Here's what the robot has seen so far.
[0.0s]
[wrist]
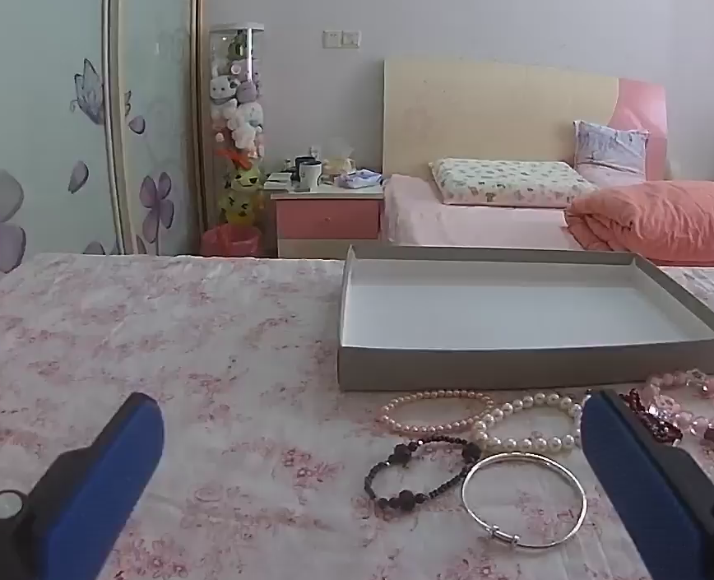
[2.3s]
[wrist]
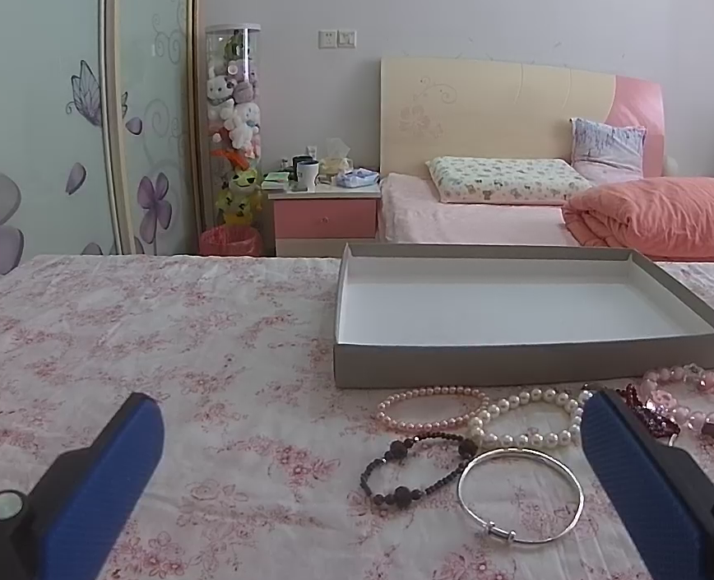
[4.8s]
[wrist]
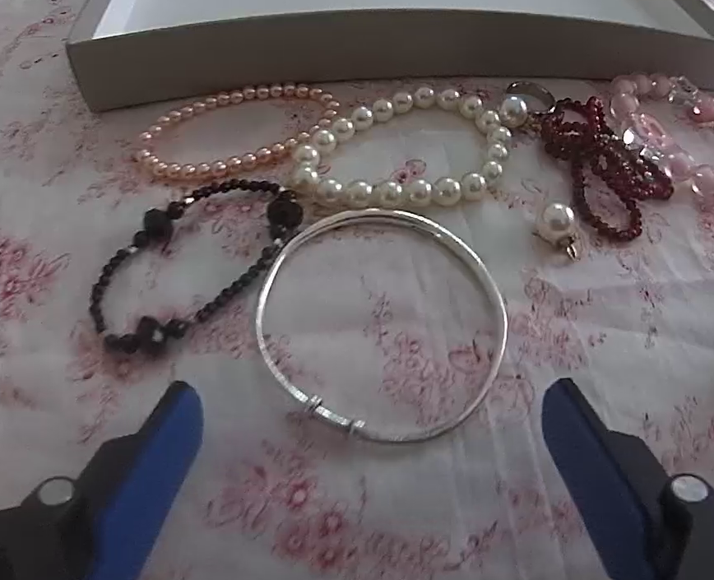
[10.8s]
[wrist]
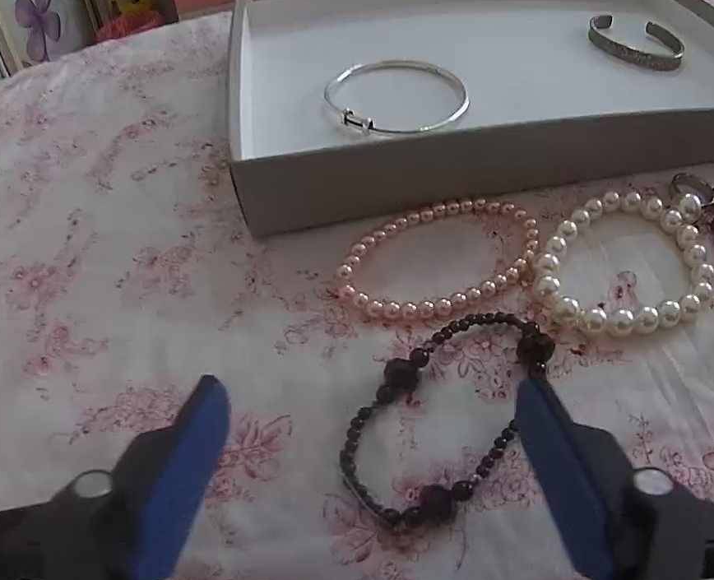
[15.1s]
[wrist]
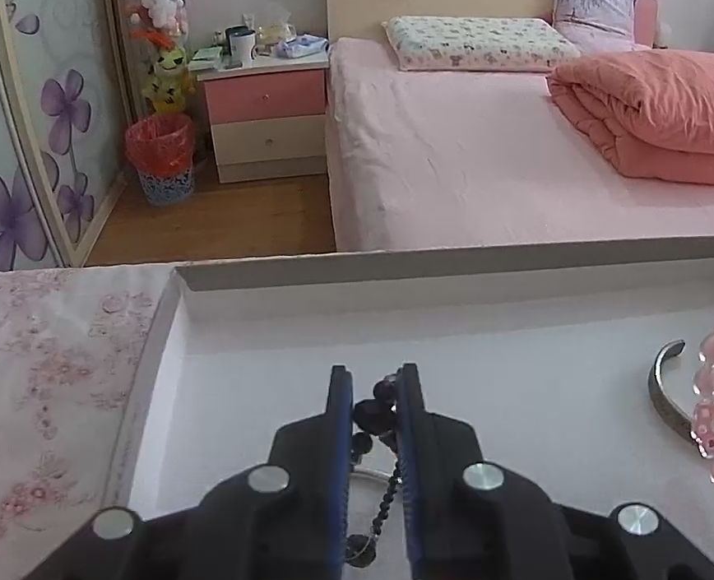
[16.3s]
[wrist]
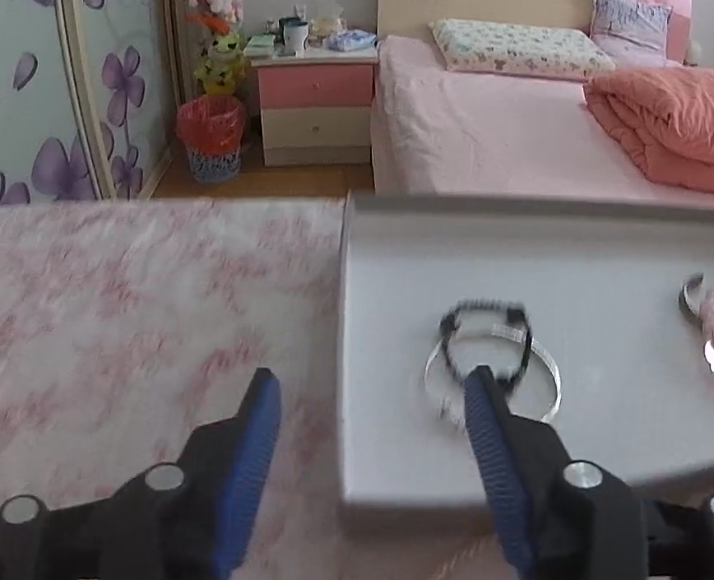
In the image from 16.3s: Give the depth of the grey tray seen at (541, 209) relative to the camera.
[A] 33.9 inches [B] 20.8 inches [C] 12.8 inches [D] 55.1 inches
[C]
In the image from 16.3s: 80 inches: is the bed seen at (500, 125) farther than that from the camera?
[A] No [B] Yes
[A]
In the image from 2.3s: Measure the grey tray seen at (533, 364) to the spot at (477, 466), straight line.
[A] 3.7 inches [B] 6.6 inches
[A]
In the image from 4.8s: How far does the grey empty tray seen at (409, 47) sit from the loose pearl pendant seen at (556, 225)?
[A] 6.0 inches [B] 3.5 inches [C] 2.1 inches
[B]
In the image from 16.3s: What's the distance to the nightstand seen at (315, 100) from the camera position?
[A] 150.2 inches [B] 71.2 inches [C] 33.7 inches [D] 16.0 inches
[B]
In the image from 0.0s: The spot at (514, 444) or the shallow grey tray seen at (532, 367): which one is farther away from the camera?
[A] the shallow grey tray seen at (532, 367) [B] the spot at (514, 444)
[A]
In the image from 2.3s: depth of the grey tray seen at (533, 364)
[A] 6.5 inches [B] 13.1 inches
[B]
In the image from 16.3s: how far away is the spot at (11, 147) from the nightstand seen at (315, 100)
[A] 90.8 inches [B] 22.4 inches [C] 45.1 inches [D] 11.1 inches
[C]
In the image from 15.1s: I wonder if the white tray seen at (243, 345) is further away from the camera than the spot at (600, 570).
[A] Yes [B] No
[A]
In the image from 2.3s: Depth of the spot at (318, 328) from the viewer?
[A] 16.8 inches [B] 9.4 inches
[A]
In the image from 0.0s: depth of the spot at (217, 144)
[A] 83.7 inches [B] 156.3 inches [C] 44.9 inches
[A]
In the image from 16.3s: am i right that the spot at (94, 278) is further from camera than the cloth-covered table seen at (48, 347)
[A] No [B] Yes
[B]
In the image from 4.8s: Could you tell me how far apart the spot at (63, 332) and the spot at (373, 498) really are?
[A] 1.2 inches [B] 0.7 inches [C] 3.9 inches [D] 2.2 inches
[C]
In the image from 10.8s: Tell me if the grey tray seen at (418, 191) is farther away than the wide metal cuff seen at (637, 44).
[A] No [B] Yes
[A]
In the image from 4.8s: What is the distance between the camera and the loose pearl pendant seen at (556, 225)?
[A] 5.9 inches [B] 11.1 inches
[A]
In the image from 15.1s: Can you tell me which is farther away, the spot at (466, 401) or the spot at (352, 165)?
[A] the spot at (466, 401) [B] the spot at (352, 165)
[B]
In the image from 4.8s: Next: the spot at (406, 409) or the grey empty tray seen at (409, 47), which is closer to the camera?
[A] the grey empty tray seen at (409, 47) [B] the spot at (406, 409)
[B]
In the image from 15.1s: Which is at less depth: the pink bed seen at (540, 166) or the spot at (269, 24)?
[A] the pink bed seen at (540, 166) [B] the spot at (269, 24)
[A]
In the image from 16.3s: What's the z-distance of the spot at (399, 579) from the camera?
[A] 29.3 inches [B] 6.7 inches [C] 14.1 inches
[B]
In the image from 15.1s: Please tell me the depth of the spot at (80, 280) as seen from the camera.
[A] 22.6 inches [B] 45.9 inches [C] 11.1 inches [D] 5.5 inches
[C]
